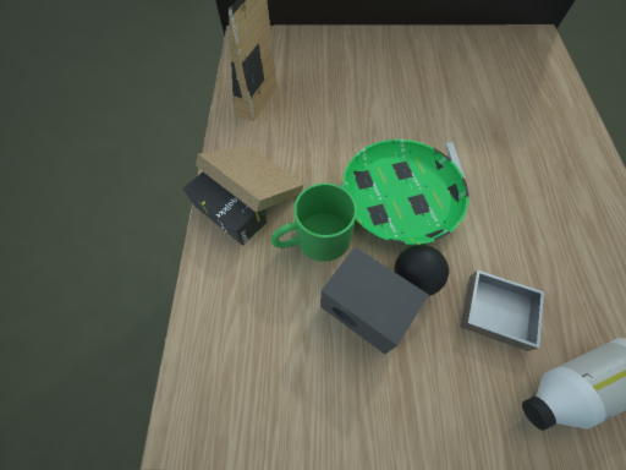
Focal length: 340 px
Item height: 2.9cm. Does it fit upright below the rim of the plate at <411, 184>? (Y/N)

N

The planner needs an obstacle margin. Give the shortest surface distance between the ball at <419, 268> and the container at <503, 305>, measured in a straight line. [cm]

3.7

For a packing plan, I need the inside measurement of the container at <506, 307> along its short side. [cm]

6.6

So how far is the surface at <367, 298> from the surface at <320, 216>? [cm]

16.7

